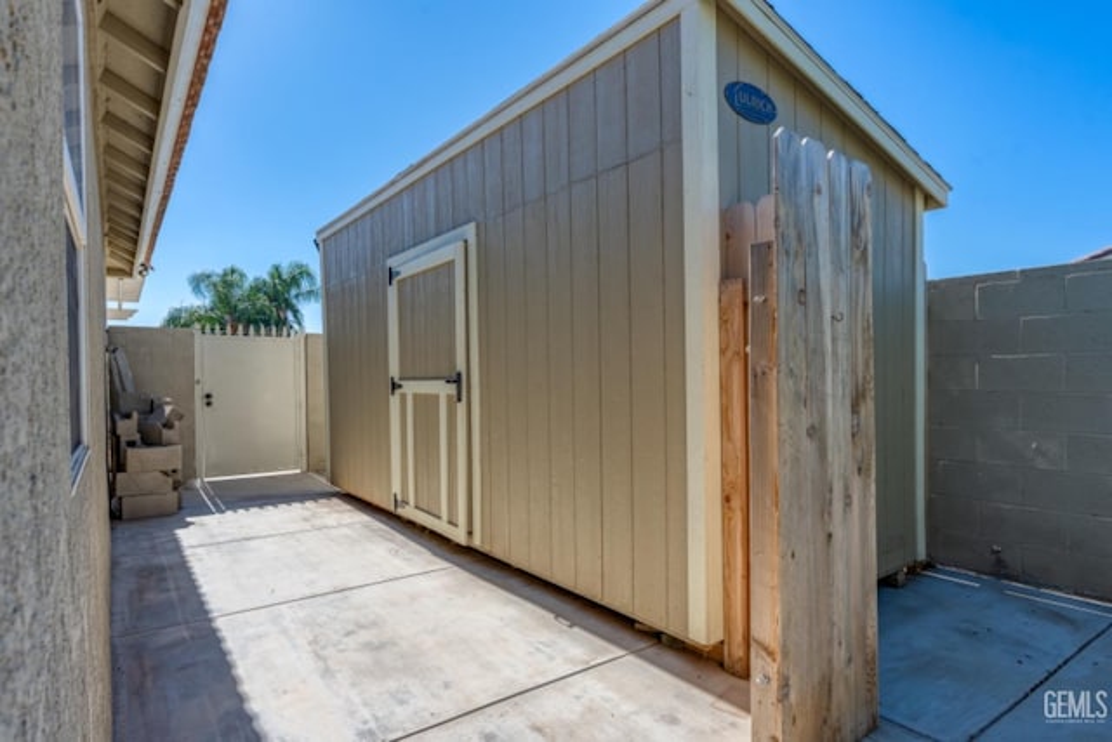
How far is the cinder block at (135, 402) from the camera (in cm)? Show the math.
Opposite edges: (113, 404), (153, 403)
True size ≈ 39.9 cm
Size in the image = √((153 − 113)² + (404 − 403)²) = 40 px
Focal length ≈ 590 px
Distance = focal length × true size / size in the image = 590 × 39.9 / 40 = 588.5 cm
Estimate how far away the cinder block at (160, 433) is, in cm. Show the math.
Opposite edges: (139, 433), (181, 433)
True size ≈ 37.8 cm
Size in the image = 181 − 139 = 42 px
Distance = focal length × true size / size in the image = 590 × 37.8 / 42 = 531.0 cm
